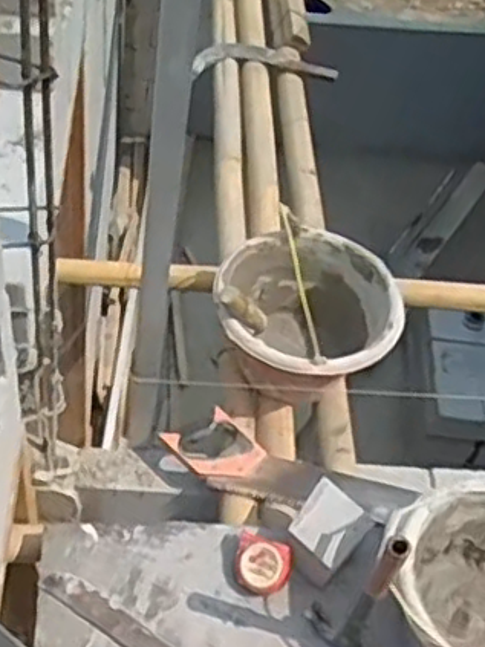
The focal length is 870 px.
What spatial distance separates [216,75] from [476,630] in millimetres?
1428

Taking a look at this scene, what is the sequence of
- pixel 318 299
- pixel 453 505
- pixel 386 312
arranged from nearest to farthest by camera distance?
1. pixel 453 505
2. pixel 386 312
3. pixel 318 299

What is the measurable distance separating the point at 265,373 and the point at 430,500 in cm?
38.2

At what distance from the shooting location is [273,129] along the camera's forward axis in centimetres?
208.6

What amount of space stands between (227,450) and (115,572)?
29.6 centimetres

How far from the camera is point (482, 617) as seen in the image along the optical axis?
1265 mm

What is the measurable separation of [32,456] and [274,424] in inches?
16.17

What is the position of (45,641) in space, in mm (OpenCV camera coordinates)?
(-275, 440, 1221)

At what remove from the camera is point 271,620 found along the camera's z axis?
1.248m

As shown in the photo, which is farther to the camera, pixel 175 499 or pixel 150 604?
pixel 175 499

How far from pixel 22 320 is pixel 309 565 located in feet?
1.768

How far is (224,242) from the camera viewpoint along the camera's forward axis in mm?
1962

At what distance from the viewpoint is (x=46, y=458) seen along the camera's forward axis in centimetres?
142.8

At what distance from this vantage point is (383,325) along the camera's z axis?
58.41 inches

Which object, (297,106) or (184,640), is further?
(297,106)

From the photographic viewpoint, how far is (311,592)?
1274 mm

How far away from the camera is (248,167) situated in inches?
78.50

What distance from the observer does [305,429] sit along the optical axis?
1694 millimetres

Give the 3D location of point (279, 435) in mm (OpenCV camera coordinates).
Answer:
(60, 188, 1506)

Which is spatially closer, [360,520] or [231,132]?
[360,520]

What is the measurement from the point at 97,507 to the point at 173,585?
0.264 meters

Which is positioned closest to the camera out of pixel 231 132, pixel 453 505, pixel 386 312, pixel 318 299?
pixel 453 505

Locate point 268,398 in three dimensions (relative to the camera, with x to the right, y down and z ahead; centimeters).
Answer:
(4.4, 13.0, 155.6)
